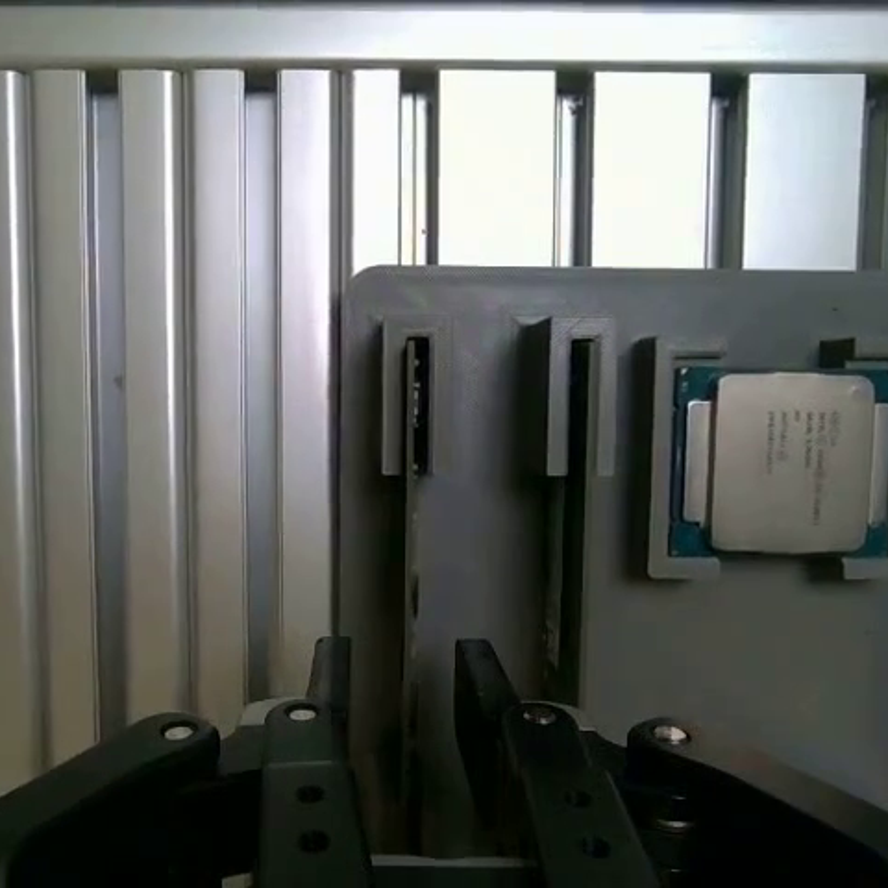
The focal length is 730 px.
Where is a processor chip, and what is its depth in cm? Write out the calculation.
Position in the image: (792, 443)
Opposite edges: (787, 551), (796, 372)
Apparent span = √((796 − 787)² + (551 − 372)²) = 179 px
True span ≈ 4.2 cm
Depth = focal length × true span / apparent span = 730 × 4.2 / 179 = 17.1 cm
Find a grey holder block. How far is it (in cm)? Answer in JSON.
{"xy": [668, 352], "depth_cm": 17.2}
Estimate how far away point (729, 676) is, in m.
0.19
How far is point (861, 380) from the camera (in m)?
0.17
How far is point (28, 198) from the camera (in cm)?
18.9
